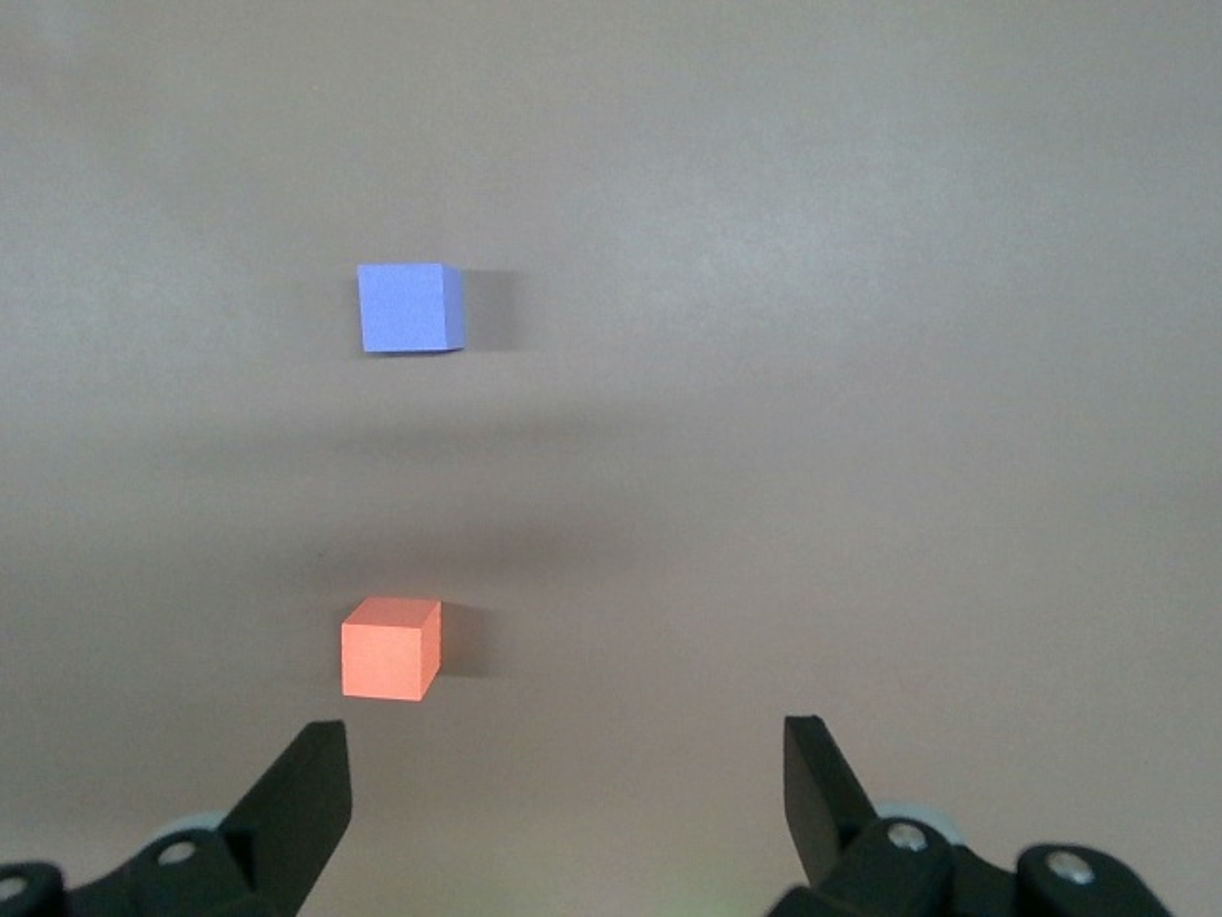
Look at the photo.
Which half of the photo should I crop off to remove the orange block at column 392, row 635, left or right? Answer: left
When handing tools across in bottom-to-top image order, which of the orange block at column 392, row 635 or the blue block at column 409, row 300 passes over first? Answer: the orange block
